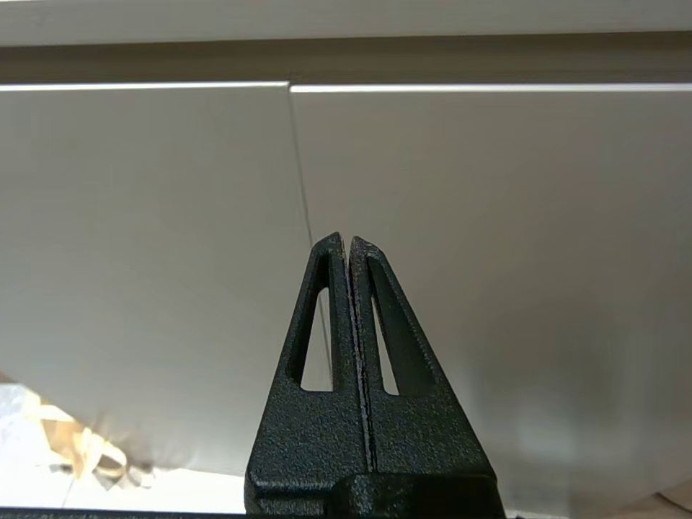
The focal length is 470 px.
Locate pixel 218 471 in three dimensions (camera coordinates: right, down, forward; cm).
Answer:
(-28.7, 47.3, 101.6)

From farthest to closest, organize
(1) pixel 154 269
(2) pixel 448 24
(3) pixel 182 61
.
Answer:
(1) pixel 154 269 → (3) pixel 182 61 → (2) pixel 448 24

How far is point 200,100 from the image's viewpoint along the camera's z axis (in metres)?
0.272

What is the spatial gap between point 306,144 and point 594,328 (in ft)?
1.015

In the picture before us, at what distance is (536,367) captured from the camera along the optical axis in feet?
1.630

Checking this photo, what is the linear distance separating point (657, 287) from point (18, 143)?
1.577 feet

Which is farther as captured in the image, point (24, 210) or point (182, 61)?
point (24, 210)

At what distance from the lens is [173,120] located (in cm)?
28.4

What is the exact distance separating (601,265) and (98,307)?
0.474 m

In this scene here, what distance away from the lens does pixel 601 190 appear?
11.94 inches

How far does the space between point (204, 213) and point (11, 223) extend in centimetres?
18.1

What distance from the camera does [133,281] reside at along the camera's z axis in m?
0.435

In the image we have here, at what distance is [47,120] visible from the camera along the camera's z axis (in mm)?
289

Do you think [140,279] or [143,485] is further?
[143,485]

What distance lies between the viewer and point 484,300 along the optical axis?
40.9cm

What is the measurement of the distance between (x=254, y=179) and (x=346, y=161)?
0.066 meters

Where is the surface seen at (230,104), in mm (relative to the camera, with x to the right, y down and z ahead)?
(-69, -91, 273)

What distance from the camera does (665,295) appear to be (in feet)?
1.254

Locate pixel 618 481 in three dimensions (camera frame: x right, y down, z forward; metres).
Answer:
(0.443, 0.364, 0.791)

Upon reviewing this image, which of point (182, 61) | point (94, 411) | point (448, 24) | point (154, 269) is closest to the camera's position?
point (448, 24)

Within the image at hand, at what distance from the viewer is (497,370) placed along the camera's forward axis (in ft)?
1.678

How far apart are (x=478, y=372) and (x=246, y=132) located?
1.209 feet

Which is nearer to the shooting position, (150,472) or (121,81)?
(121,81)
